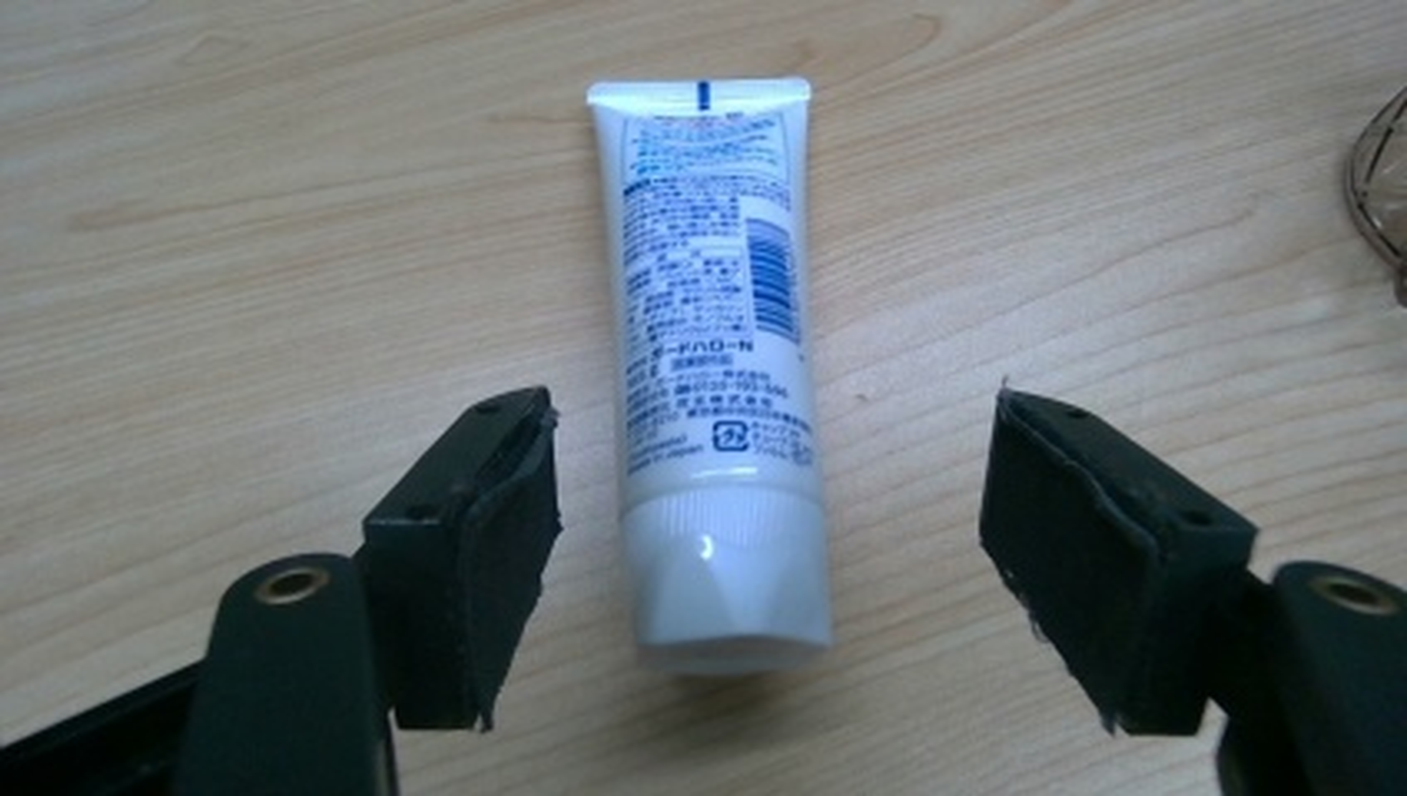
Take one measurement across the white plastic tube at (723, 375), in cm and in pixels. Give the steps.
Physical size ~ 3.6 cm
Opposite edges: (620, 380), (806, 372)
Apparent size = sqrt((806 - 620)**2 + (380 - 372)**2) = 186 px
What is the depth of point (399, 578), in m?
0.068
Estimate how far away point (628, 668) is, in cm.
14.9
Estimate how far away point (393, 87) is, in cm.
21.5
